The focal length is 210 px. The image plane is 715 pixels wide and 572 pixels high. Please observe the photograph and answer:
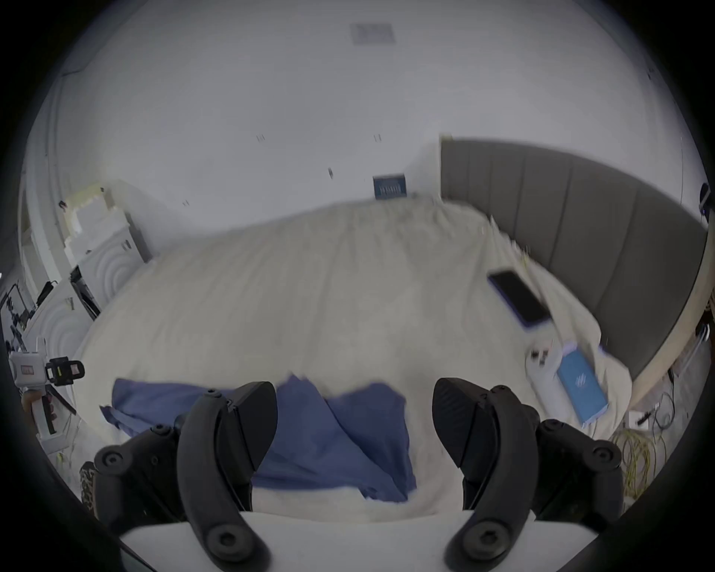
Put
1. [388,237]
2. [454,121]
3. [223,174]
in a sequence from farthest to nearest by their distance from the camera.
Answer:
[223,174] → [454,121] → [388,237]

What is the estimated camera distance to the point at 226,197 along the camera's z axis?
1042mm

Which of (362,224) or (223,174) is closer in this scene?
(362,224)

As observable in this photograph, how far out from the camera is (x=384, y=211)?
2.797ft

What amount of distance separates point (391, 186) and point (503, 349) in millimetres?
1030

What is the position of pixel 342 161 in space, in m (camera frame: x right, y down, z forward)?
(-0.080, -0.661, 0.992)

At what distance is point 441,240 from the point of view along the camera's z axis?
0.57 metres

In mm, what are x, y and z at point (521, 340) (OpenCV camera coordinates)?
(291, 96, 295)

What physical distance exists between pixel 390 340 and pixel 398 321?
4.6cm

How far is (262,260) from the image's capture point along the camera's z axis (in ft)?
2.15

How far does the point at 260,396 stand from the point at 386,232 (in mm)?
647

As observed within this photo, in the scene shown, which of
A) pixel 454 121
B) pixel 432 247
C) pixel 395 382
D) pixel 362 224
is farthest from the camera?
pixel 454 121

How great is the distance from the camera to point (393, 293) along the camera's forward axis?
1.442 feet

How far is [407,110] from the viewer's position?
828mm

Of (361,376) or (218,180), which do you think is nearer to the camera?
(361,376)

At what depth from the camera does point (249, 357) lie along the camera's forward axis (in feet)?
1.17

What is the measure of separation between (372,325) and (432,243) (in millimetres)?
327

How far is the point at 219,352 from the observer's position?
1.204ft

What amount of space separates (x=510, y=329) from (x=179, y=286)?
0.99 meters

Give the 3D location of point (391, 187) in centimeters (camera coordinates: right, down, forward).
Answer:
(18.5, -55.0, 108.4)

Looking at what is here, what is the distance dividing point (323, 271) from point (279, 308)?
0.504 ft

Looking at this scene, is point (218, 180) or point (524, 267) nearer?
point (524, 267)

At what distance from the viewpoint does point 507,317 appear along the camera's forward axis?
13.35 inches
